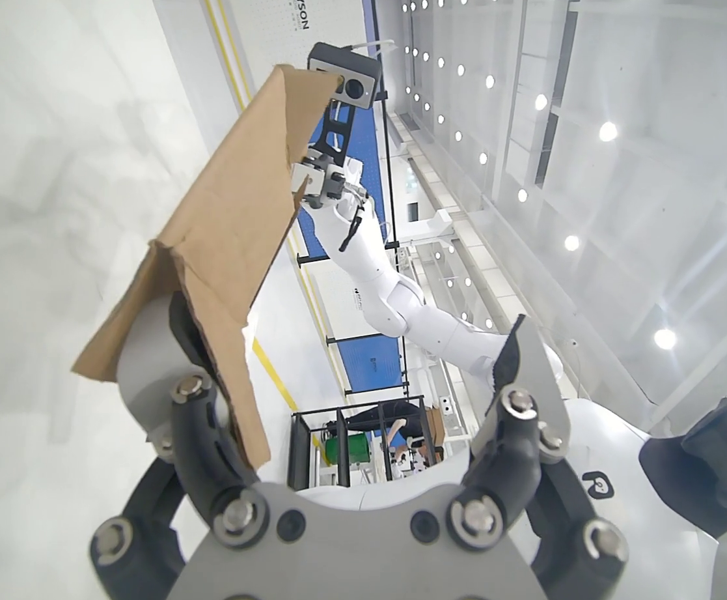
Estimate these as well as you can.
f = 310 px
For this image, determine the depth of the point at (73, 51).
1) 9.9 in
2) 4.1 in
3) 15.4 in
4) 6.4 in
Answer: 1
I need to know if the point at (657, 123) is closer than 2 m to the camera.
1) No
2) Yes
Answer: 1
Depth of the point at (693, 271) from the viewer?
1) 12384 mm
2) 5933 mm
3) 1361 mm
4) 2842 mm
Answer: 4
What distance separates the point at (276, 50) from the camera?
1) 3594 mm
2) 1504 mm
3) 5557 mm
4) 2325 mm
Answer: 4
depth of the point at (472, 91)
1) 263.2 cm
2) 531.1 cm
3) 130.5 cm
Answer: 2
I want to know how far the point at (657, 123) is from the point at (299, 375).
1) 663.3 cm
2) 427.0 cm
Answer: 2
